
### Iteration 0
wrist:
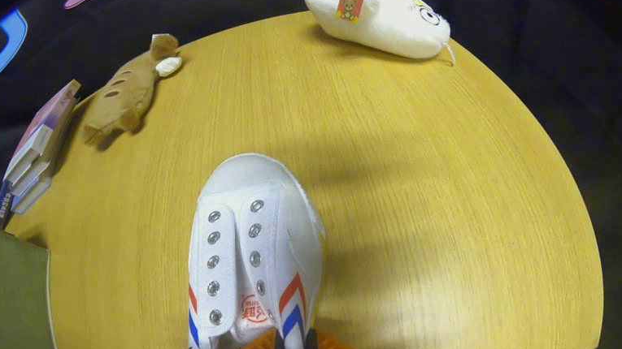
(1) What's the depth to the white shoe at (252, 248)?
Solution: Approximately 13.9 centimeters.
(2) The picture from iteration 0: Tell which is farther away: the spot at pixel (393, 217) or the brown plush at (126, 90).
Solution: The brown plush at (126, 90).
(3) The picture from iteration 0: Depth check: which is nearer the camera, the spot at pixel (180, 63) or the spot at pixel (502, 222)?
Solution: The spot at pixel (502, 222).

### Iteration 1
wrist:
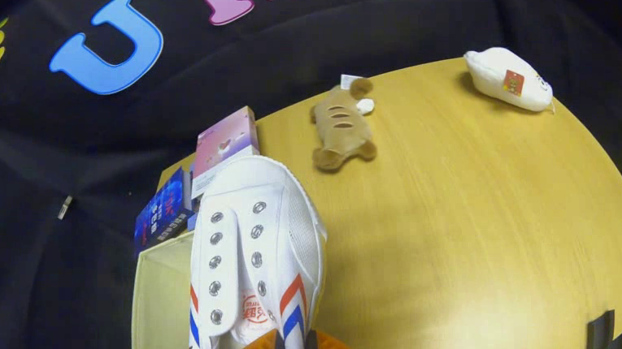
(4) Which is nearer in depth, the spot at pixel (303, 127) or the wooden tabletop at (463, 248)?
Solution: The wooden tabletop at (463, 248).
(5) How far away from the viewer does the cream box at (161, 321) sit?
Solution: Approximately 30.7 centimeters.
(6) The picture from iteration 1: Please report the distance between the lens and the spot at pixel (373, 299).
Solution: Approximately 32.7 centimeters.
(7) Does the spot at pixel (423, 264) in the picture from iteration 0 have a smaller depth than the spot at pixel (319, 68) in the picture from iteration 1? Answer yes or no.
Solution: Yes.

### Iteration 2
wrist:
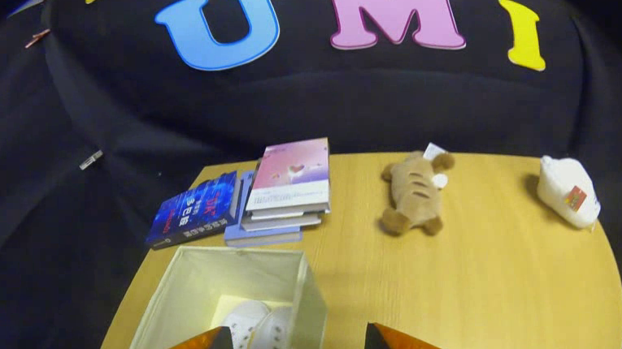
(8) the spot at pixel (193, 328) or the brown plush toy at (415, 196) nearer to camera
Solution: The spot at pixel (193, 328).
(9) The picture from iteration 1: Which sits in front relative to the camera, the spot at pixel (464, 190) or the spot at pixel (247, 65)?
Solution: The spot at pixel (464, 190).
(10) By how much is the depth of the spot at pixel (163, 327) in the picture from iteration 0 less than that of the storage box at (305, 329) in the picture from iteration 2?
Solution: 8.1 centimeters.
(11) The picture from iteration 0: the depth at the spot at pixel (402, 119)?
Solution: Approximately 25.3 centimeters.
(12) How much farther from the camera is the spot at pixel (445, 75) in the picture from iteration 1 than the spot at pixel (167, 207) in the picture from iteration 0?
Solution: 34.9 centimeters.
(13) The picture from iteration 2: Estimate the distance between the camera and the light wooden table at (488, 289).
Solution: Approximately 33.9 centimeters.
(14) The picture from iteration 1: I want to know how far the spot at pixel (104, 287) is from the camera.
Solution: Approximately 73.3 centimeters.
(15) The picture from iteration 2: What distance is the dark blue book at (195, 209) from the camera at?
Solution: Approximately 60.3 centimeters.
